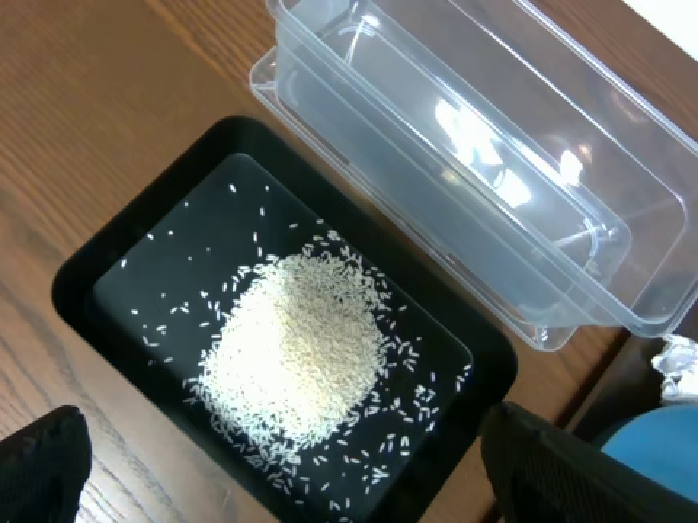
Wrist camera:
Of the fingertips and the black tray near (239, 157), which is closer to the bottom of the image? the fingertips
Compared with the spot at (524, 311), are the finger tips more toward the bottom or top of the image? bottom
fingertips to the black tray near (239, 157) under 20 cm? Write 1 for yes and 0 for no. 0
